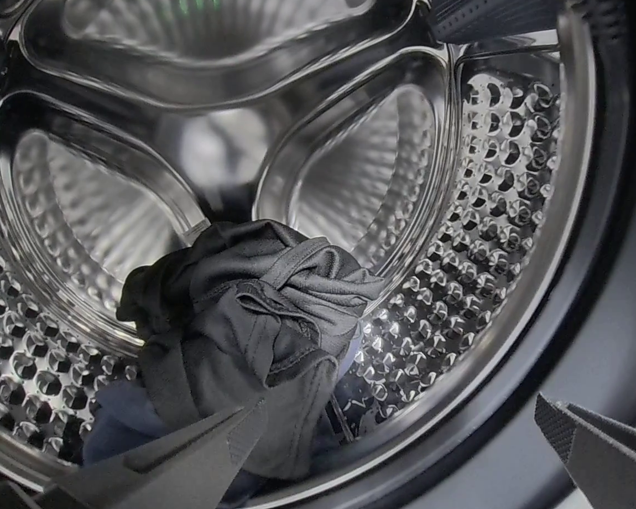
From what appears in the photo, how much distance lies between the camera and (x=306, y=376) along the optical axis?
0.17 metres

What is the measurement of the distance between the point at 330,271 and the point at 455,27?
0.23 meters

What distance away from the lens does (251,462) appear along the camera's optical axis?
142mm

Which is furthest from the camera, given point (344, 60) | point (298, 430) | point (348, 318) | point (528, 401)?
point (344, 60)

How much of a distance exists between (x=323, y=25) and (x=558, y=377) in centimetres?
31.7

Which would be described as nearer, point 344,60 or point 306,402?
point 306,402

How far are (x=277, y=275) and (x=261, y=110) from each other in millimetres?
147

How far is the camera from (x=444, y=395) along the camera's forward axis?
0.15 m

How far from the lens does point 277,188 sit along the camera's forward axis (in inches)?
10.29

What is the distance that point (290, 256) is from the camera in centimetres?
18.9

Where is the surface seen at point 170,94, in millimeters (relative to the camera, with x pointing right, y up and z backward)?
(-128, 129, -218)

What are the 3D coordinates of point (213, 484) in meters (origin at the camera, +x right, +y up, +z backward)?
(-0.035, -0.066, -0.071)

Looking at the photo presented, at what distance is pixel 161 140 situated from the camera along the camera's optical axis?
23.1cm

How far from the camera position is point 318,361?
0.17m

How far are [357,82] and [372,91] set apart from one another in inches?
0.77

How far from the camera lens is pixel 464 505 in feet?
0.32

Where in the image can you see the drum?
(485,198)

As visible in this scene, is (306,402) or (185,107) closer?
(306,402)
